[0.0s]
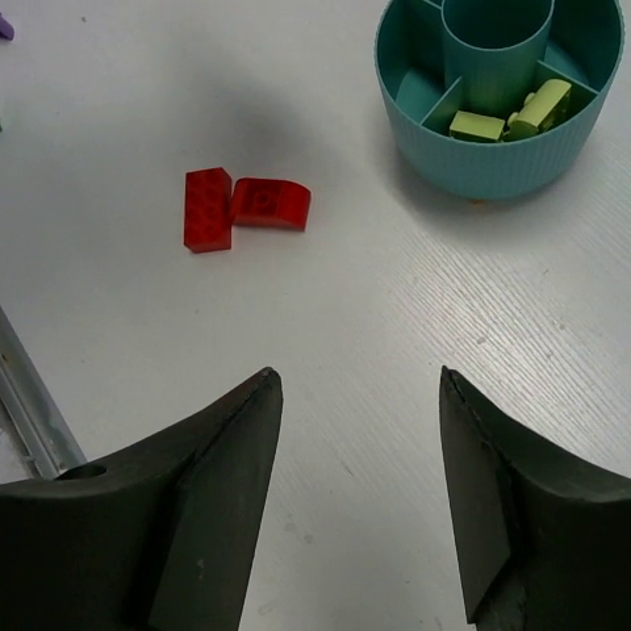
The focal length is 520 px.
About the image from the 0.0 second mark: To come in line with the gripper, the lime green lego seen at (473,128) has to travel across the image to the left.
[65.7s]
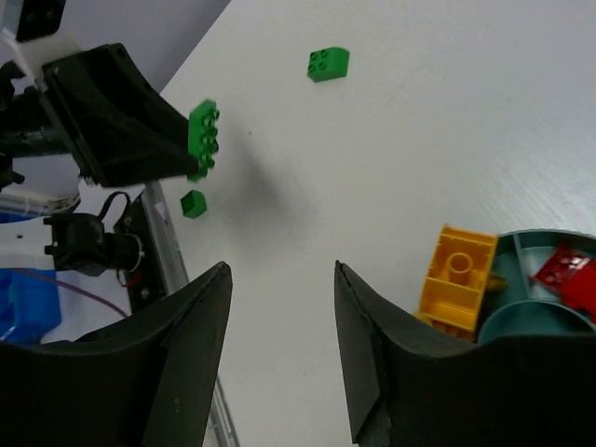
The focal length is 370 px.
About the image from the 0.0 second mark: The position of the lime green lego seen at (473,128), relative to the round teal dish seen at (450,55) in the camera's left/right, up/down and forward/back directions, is 0.02m right, 0.04m down and 0.02m forward.
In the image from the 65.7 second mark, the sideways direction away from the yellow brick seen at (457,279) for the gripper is left.
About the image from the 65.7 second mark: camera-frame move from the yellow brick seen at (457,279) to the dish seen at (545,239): 0.07m right, 0.02m up and 0.03m forward
